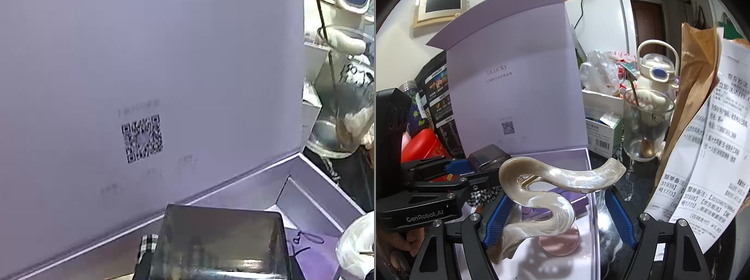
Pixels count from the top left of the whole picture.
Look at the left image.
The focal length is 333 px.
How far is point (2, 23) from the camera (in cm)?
9.1
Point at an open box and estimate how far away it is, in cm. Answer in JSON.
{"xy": [302, 189], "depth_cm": 22.7}
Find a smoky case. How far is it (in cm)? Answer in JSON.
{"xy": [217, 270], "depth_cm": 9.4}
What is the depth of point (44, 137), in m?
0.12
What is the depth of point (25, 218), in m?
0.12
